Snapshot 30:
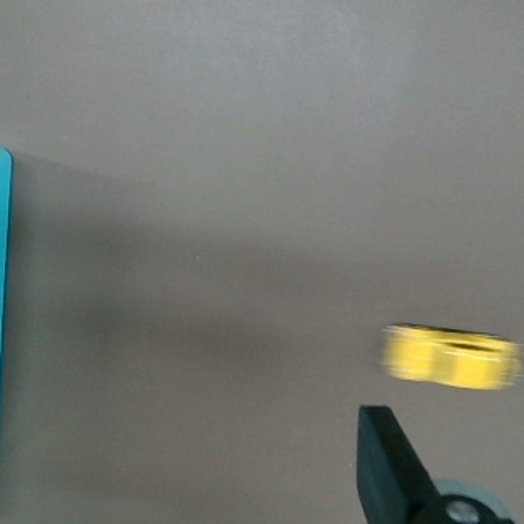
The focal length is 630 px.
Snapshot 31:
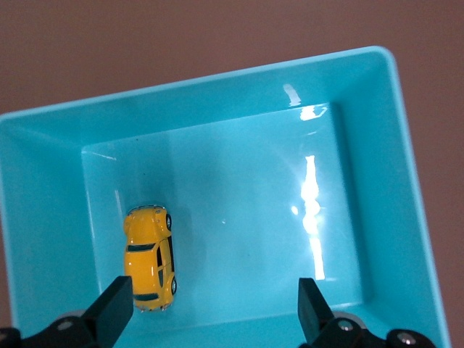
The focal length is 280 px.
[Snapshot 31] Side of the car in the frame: left.
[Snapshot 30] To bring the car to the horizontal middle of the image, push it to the left.
